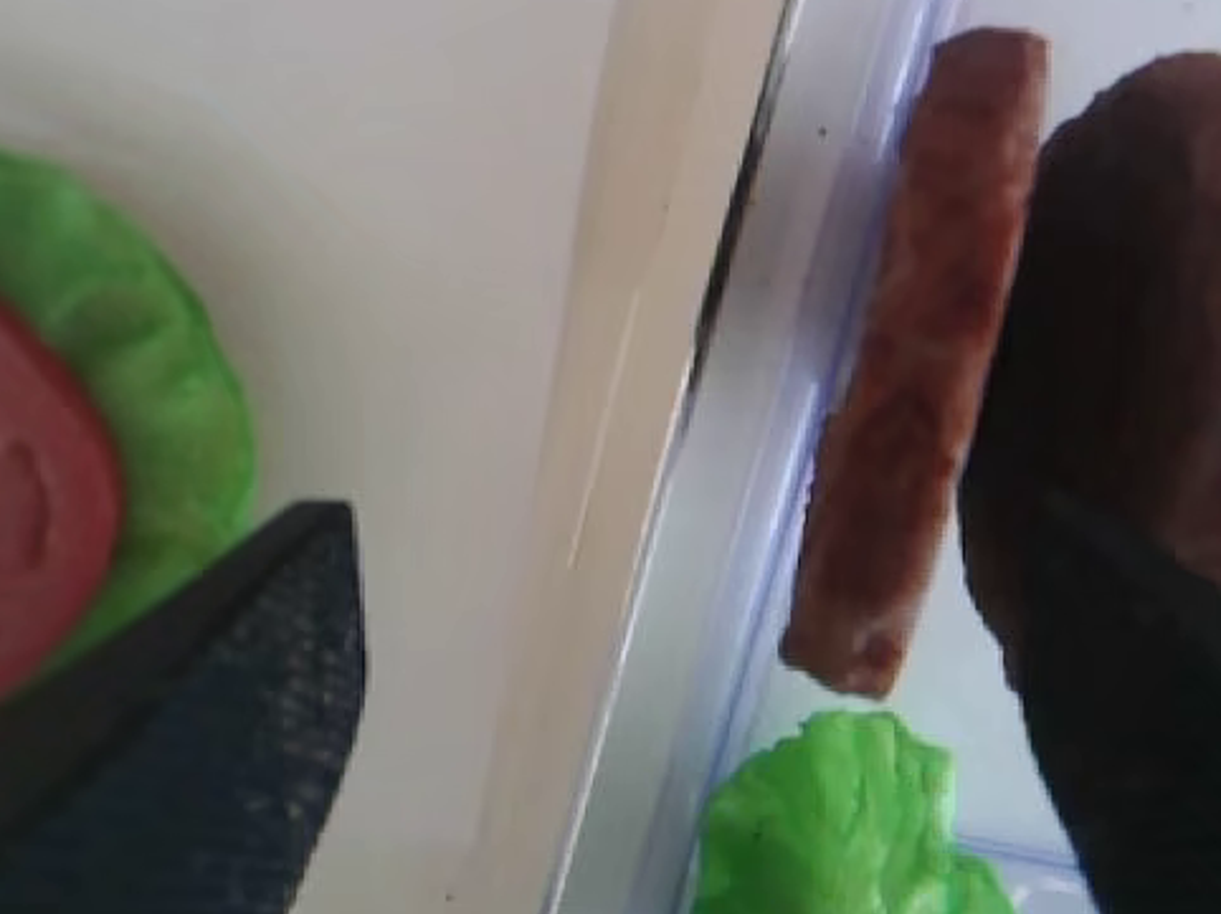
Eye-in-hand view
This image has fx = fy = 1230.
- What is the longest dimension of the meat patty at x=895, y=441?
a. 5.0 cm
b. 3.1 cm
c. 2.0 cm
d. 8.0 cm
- d.
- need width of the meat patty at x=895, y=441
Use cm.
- 1.3 cm
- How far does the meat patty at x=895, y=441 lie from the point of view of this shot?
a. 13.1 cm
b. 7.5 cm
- a.
